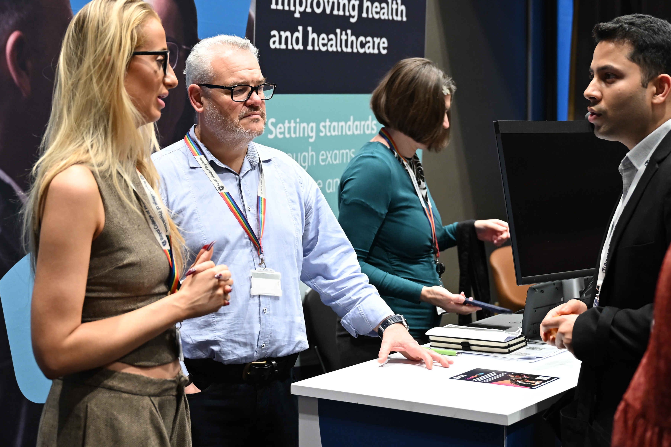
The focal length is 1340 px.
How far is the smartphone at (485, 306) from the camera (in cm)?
342.0
